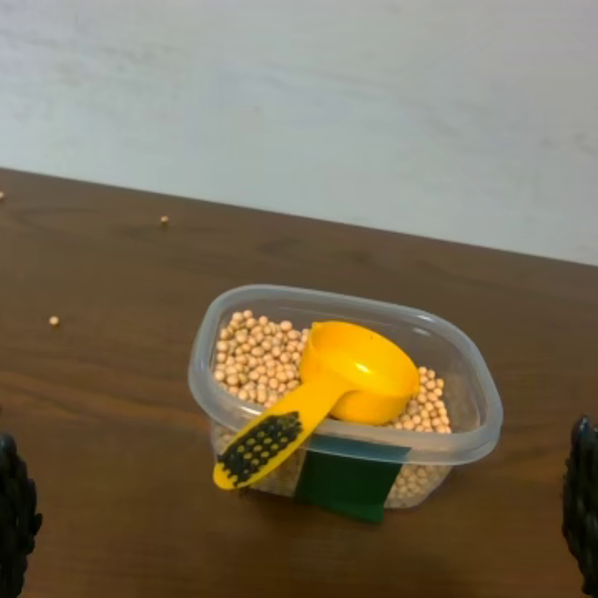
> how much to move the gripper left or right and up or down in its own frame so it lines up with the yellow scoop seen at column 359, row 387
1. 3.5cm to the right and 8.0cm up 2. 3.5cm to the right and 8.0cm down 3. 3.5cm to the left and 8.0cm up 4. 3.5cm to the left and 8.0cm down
2
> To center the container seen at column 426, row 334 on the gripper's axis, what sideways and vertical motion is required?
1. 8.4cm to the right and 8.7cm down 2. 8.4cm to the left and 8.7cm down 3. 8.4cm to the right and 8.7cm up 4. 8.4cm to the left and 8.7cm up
1
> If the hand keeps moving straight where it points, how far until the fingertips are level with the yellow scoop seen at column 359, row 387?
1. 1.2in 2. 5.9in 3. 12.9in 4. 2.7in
2
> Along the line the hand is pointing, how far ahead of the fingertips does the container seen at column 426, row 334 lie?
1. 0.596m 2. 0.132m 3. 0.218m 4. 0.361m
3
